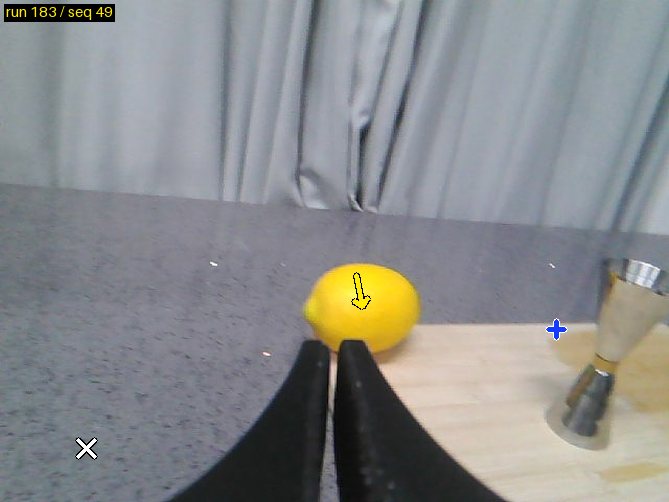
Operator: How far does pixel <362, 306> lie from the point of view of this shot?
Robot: I'd estimate 34.3 cm.
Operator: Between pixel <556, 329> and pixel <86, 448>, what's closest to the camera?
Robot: Pixel <86, 448>, it seems.
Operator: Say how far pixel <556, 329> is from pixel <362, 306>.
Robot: The distance is about 22.9 cm.
